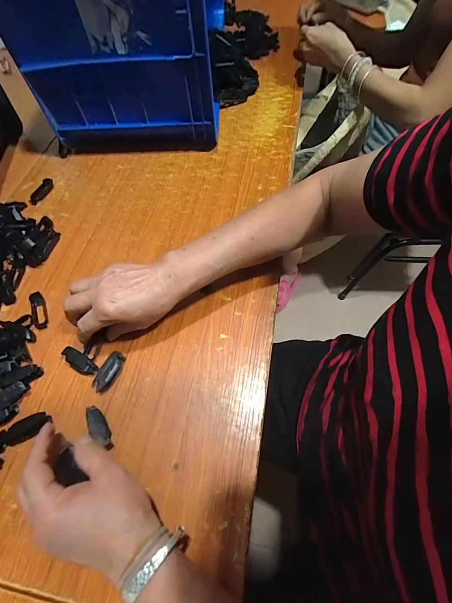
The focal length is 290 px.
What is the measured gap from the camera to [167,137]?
54.7 centimetres

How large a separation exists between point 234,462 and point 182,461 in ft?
0.18

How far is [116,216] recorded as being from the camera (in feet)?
1.64

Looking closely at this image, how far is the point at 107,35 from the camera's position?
431 mm

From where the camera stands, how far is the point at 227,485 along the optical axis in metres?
0.30

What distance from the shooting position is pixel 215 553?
27.8 cm

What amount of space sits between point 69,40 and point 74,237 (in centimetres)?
28.1

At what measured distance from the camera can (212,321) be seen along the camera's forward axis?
1.305 feet

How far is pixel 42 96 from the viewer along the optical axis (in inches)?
19.01

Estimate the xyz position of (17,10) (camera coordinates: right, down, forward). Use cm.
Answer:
(-27.8, -38.7, 39.3)

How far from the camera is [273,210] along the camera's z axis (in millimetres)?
348

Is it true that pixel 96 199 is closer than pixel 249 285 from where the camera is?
No

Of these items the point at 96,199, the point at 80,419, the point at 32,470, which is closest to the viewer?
the point at 32,470

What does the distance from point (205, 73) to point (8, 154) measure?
16.96 inches

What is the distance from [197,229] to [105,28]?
1.020ft

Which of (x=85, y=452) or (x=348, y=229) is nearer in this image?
(x=85, y=452)

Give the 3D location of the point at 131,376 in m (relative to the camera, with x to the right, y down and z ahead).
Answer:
(-0.118, 0.093, 0.365)

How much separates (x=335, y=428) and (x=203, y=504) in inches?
6.73

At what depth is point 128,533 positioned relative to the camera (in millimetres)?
226

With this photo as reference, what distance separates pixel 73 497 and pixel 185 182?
0.48 metres

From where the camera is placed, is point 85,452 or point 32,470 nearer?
point 32,470

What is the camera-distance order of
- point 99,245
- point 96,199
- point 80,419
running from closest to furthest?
point 80,419 < point 99,245 < point 96,199

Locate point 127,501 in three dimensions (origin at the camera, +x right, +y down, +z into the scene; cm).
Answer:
(-8.1, 16.4, 24.1)
